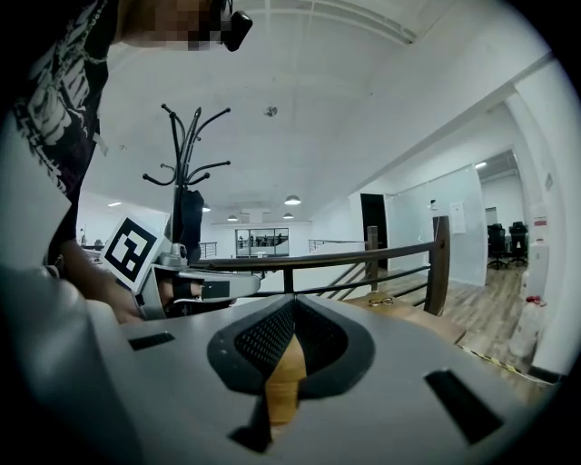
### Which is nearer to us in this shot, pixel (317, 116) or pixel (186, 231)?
Pixel (186, 231)

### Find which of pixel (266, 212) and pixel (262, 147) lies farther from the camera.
Pixel (266, 212)

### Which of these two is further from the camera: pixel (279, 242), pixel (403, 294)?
Pixel (279, 242)

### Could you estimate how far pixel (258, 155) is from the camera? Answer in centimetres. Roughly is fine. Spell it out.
Three hundred forty-nine centimetres

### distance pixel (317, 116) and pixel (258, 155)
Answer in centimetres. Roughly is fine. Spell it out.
One hundred eighty-eight centimetres

